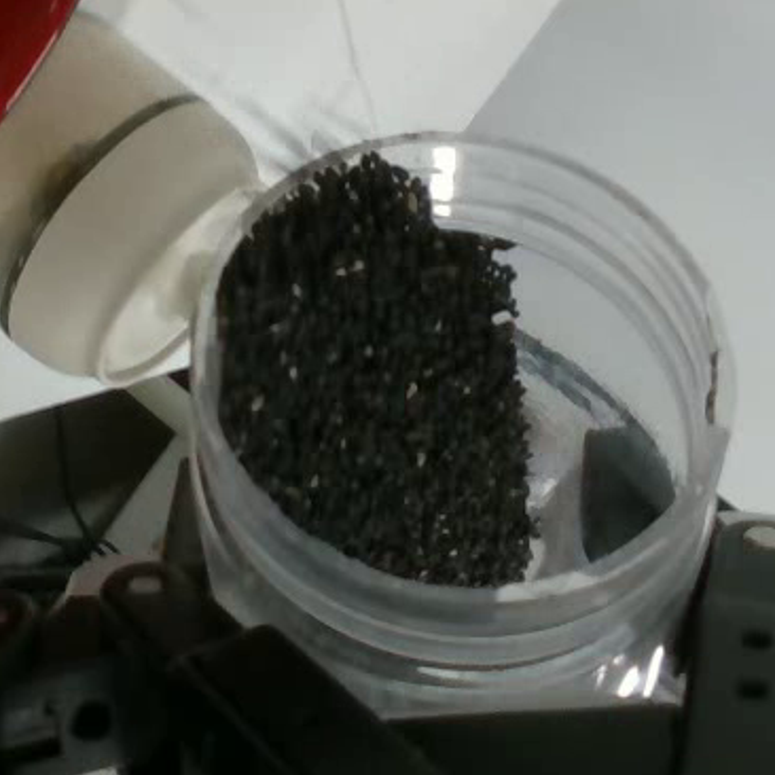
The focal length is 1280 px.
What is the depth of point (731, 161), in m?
1.039
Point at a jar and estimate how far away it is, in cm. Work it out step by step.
Pixel: (81, 225)
Endpoints: (7, 332), (196, 96)
Size in the image = sqrt((196 - 7)^2 + (332 - 96)^2) = 302 px
Real size ≈ 7.7 cm
Distance from the camera = focal length * real size / size in the image = 1280 * 7.7 / 302 = 32.6 cm
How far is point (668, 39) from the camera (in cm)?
103.5
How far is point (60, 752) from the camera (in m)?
0.134
